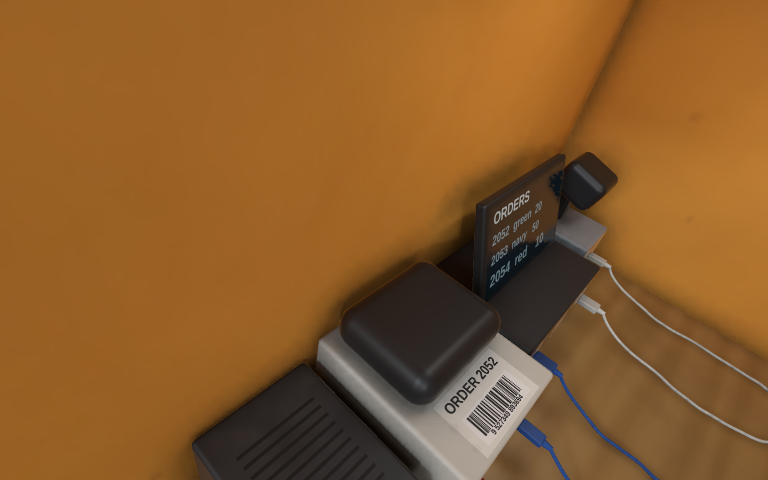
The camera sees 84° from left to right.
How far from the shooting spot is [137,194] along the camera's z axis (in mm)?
200

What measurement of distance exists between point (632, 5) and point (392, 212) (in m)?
0.49

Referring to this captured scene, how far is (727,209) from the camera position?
611mm

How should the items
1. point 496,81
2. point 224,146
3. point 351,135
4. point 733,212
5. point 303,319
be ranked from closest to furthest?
point 224,146
point 351,135
point 303,319
point 496,81
point 733,212

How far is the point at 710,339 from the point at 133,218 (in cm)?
79.7

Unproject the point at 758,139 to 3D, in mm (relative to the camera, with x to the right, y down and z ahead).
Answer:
(494, -133, 559)

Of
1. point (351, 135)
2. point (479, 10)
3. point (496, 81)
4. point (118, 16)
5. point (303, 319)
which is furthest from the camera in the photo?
point (496, 81)

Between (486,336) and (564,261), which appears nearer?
(486,336)

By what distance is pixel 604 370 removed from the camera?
1.902 feet

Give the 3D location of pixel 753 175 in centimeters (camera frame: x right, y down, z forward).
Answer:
(50.3, -8.8, 57.7)

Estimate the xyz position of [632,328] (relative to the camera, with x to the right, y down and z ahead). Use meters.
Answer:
(0.382, 0.136, 0.652)

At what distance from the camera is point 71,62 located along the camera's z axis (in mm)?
154

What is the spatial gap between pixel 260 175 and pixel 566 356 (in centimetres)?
50.9

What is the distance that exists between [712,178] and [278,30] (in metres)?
0.66

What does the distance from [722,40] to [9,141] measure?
28.63 inches

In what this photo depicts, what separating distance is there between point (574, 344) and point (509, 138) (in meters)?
0.31

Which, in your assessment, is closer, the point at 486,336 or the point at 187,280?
the point at 187,280

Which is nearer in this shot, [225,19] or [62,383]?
[225,19]

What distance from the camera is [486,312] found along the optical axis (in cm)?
42.5

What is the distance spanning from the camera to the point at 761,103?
1.784ft

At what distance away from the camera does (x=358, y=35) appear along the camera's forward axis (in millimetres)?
249

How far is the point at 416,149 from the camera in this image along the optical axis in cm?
36.9

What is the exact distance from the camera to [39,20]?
14.1cm
